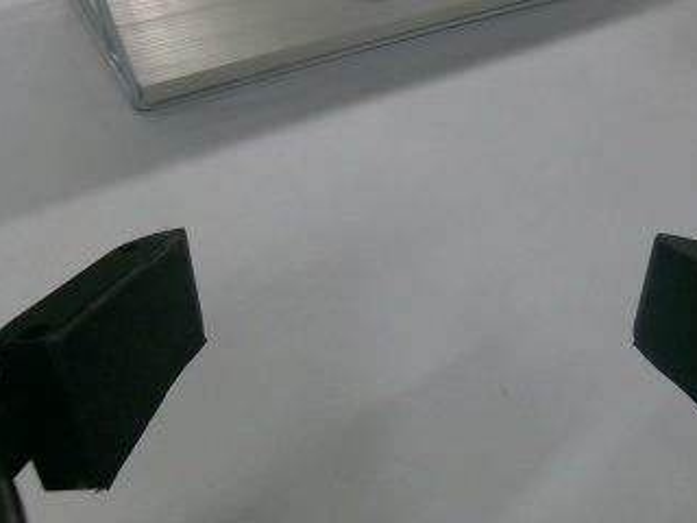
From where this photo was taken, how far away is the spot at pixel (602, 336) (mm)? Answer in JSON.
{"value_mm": 165}

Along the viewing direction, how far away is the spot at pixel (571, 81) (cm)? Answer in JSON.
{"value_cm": 27.5}

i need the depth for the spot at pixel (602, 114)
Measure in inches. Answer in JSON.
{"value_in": 10.0}

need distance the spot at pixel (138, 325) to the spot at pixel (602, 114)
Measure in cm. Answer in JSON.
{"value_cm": 26.6}

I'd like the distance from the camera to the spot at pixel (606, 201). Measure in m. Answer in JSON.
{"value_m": 0.210}

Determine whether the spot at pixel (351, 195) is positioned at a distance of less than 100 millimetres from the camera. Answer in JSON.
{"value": false}

